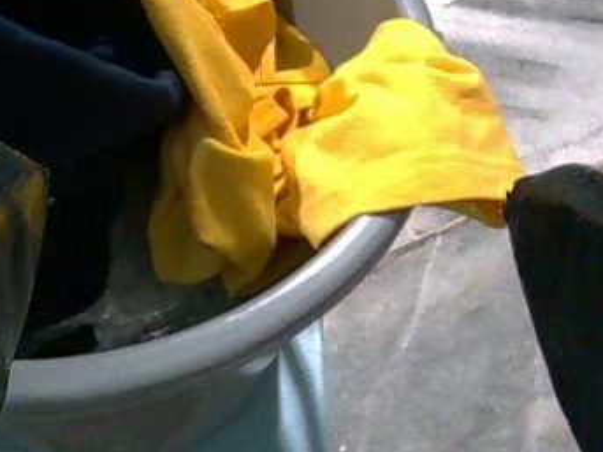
Operator: Quick one: the spot at (312, 87) or the spot at (554, 226), which is farther out from the camera?
Robot: The spot at (312, 87)
Operator: What depth does the camera see the spot at (173, 0) at?
Robot: 26.9 cm
Operator: Estimate the true distance between the spot at (312, 87) and the spot at (224, 301).
Robot: 13.7 cm
